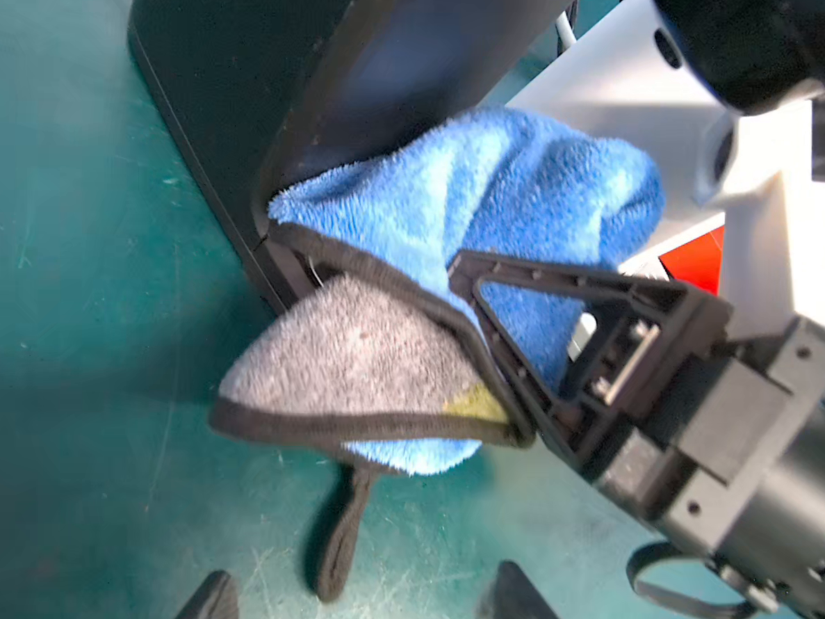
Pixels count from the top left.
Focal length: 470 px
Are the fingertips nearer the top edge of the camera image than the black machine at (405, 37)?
No.

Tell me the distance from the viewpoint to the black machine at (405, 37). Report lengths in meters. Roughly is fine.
Estimated at 0.12 m.

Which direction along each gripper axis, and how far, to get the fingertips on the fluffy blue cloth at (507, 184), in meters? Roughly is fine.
To get to the fluffy blue cloth at (507, 184): 0.05 m to the right, 0.04 m up and 0.11 m forward.

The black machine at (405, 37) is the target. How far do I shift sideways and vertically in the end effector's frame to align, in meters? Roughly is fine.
To center the black machine at (405, 37) on the tool axis, the gripper moves 0.01 m to the right and 0.09 m up.

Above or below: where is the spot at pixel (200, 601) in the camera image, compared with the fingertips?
In the camera image, the spot at pixel (200, 601) is below the fingertips.

